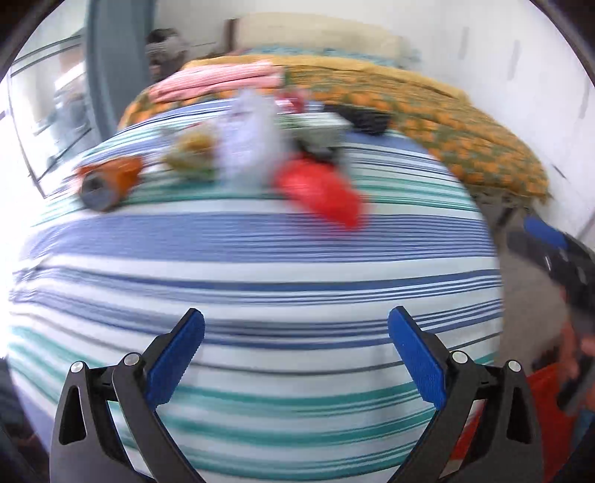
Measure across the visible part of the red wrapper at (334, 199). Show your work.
True span ≈ 7.5 cm
Edges: (285, 163), (362, 220)
Span in the image = sqrt((362 - 285)^2 + (220 - 163)^2) = 96 px
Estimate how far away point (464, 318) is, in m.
0.129
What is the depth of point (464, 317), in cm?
12.9
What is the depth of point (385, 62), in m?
1.471
